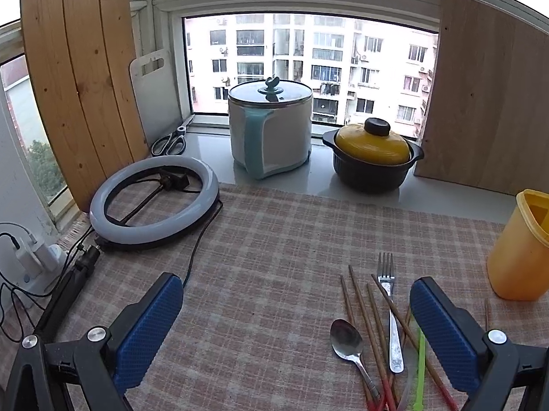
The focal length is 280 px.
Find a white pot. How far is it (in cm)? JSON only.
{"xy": [270, 126], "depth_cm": 46.8}
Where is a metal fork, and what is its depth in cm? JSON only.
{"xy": [390, 309], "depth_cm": 31.2}
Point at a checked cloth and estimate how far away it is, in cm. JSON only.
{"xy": [247, 274], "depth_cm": 36.1}
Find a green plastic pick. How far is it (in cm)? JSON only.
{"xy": [420, 367], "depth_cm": 24.2}
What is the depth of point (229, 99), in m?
0.493
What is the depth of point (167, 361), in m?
0.253
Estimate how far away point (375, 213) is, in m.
0.467
